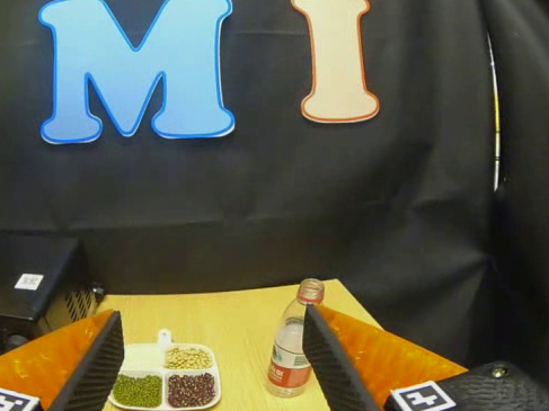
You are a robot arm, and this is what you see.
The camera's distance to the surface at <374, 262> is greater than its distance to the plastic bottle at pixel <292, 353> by 14.3 inches.
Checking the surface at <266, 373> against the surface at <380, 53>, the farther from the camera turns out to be the surface at <380, 53>.
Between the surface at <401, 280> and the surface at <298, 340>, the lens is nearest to the surface at <298, 340>.
